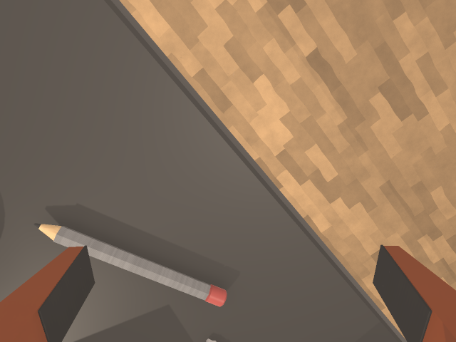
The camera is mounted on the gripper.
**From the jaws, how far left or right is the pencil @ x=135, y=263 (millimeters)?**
Left 51 mm

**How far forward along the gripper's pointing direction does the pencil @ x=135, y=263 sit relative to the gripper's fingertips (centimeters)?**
4.1 cm

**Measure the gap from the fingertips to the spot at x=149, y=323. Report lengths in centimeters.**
10.8 cm

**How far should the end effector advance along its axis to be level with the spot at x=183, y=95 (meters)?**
0.055 m

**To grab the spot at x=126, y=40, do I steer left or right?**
Left

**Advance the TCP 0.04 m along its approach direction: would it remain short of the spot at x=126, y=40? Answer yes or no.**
Yes

